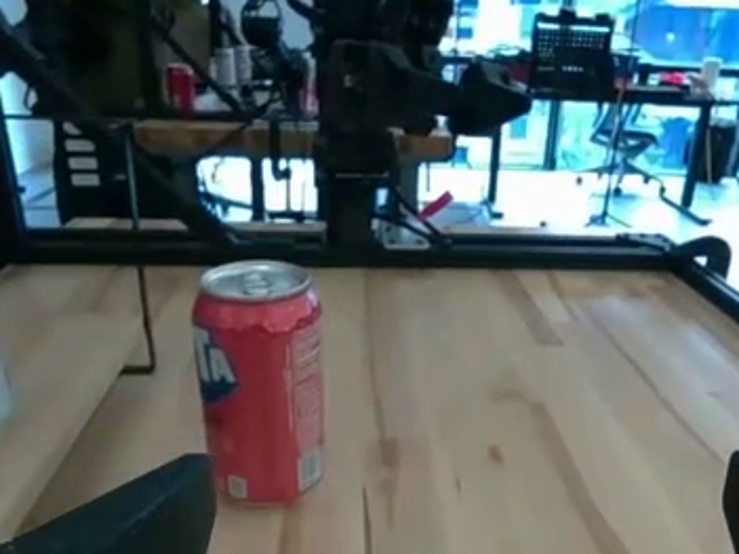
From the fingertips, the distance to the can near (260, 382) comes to 24.2 centimetres.
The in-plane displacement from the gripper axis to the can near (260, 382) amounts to 8.6 centimetres left and 6.4 centimetres down.
